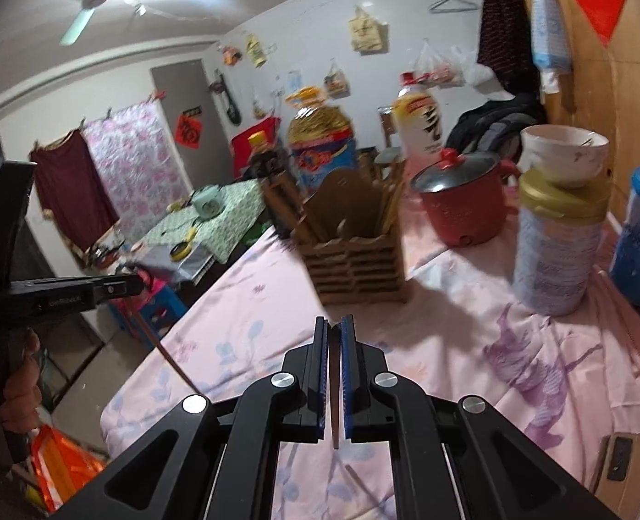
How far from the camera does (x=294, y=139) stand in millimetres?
644

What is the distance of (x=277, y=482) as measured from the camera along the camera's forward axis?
0.23 m

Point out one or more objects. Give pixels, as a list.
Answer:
- ceiling fan (87, 1)

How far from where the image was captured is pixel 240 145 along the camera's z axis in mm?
2943

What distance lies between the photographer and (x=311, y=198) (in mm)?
418

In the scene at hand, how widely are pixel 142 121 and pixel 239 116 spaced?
1199 mm

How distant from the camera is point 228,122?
9.832 ft

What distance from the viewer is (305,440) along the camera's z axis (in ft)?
0.23

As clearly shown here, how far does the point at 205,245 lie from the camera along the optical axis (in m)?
1.68

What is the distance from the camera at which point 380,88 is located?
7.195 ft

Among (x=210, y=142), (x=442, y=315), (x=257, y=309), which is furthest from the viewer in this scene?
(x=210, y=142)

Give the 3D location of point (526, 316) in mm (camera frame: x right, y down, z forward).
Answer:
(283, 80, 308)

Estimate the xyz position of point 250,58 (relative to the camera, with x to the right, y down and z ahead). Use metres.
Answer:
(-0.804, -2.204, 2.452)

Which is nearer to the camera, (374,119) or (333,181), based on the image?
(333,181)

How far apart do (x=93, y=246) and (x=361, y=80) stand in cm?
275.9

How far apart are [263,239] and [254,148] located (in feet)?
0.82

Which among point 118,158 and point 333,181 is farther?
point 118,158

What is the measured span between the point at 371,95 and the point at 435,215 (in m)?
2.35
